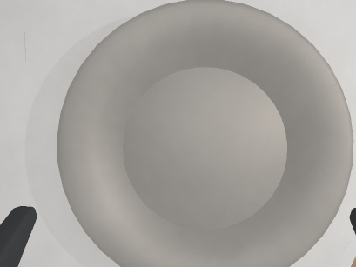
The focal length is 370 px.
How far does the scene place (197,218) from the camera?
0.730ft

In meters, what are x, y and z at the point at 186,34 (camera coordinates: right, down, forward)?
(0.005, -0.057, 0.206)

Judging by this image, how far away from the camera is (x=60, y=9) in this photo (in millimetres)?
222

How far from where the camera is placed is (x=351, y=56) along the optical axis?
210 mm

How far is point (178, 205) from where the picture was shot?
22.3cm

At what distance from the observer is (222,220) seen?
221 mm

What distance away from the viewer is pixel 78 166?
0.216 m

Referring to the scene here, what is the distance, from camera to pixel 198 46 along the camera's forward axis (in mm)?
208

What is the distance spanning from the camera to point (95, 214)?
0.217m

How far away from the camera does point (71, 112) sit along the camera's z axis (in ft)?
0.694
